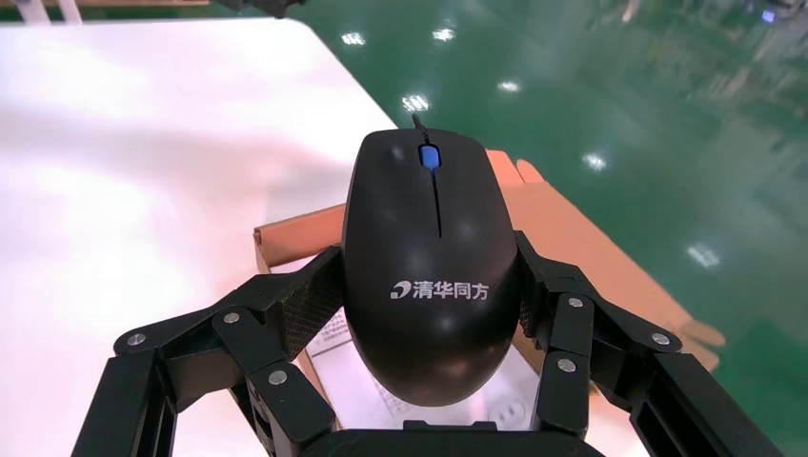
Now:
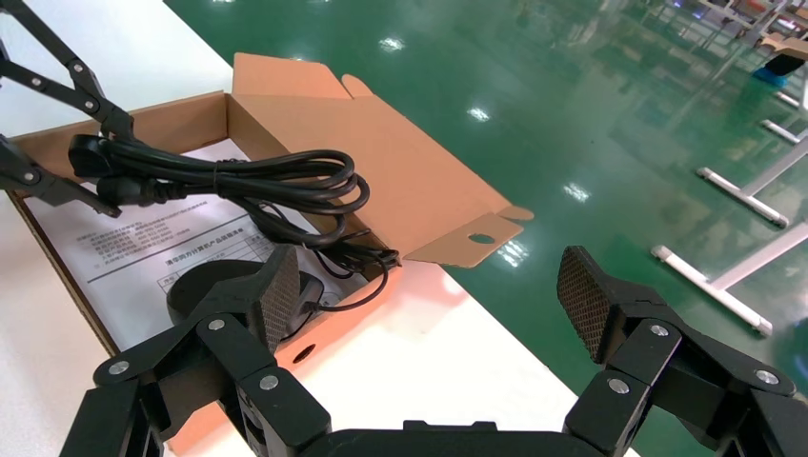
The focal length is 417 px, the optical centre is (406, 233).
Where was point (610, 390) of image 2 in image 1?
on the gripper
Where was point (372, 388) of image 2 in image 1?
out of view
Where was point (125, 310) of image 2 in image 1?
[342, 390]
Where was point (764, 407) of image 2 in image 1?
on the gripper
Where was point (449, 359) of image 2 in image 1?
out of view
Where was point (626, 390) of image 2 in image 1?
on the gripper
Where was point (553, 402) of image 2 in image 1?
out of view
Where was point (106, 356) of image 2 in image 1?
hidden
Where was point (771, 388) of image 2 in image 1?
on the gripper
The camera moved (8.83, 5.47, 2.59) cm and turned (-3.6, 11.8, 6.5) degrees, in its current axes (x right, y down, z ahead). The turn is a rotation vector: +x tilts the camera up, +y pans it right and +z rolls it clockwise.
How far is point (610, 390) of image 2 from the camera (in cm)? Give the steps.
In image 1: it moves with the camera, so can't triangulate
Depth by eye ≈ 7.9 cm
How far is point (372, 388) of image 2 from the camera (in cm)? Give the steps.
In image 1: out of view, so can't triangulate
Depth by eye ≈ 29.0 cm
